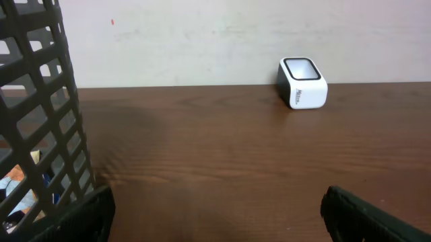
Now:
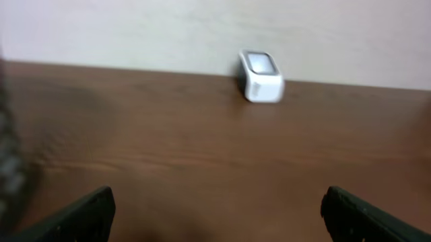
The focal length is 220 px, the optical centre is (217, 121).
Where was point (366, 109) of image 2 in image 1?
out of view
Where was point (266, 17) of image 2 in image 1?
[304, 21]
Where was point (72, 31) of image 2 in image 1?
[124, 58]
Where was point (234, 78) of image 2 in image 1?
[274, 87]
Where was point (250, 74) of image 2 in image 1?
[291, 81]
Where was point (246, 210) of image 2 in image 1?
[296, 222]
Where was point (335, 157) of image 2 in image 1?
[395, 165]
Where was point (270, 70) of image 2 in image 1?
[311, 75]
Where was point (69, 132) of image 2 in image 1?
[126, 147]
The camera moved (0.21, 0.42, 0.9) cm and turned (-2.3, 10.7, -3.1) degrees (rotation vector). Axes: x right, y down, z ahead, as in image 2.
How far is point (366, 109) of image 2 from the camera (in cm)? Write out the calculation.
In image 1: out of view, so can't triangulate
Depth ≈ 58.5 cm
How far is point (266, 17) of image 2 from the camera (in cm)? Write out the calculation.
In image 1: (304, 21)
Lens distortion: small
Without the rotation = (304, 21) rotated by (2.3, -10.7, 3.1) degrees = (266, 20)
Parallax in y = 20 - 17 = 3 px, too small to triangulate
Depth ≈ 54.6 cm
